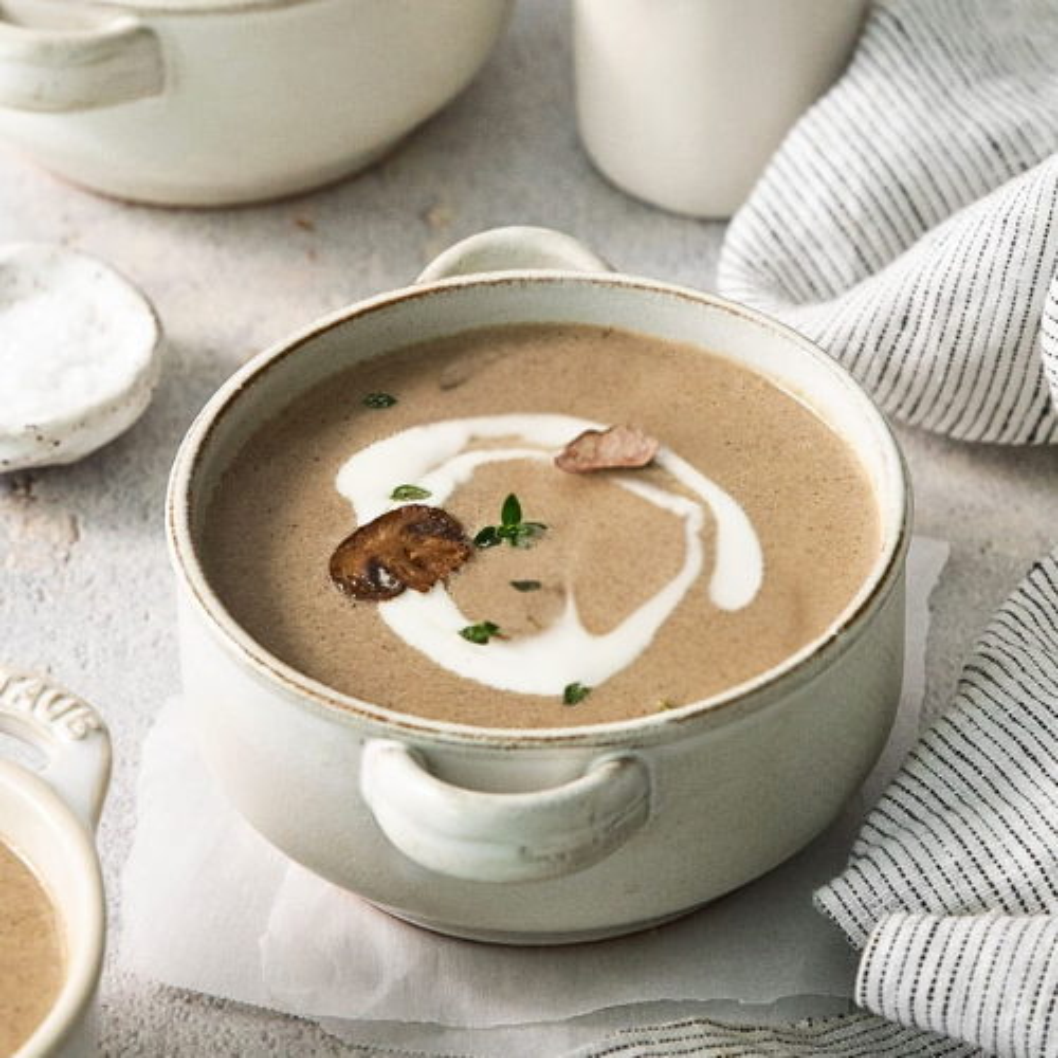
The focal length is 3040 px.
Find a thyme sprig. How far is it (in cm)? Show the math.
Pixel: (511, 527)
Edge pixels: (475, 540), (542, 523)
Apparent size = √((542 − 475)² + (540 − 523)²) = 69 px
True size ≈ 1.3 cm
Distance from the camera = focal length × true size / apparent size = 3040 × 1.3 / 69 = 57.3 cm
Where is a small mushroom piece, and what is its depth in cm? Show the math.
Pixel: (400, 553)
Edge pixels: (331, 576), (462, 532)
Apparent size = √((462 − 331)² + (576 − 532)²) = 138 px
True size ≈ 2.5 cm
Distance from the camera = focal length × true size / apparent size = 3040 × 2.5 / 138 = 55.1 cm
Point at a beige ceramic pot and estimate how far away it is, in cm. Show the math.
Pixel: (568, 781)
Edge pixels: (174, 534), (860, 781)
Apparent size = √((860 − 174)² + (781 − 534)²) = 729 px
True size ≈ 12.4 cm
Distance from the camera = focal length × true size / apparent size = 3040 × 12.4 / 729 = 51.7 cm
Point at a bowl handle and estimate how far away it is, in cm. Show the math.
Pixel: (504, 817)
Edge pixels: (371, 809), (642, 824)
Apparent size = √((642 − 371)² + (824 − 809)²) = 271 px
True size ≈ 4.4 cm
Distance from the camera = focal length × true size / apparent size = 3040 × 4.4 / 271 = 49.4 cm
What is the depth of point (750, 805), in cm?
51.8
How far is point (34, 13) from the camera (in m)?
0.69
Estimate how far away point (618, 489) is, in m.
0.57
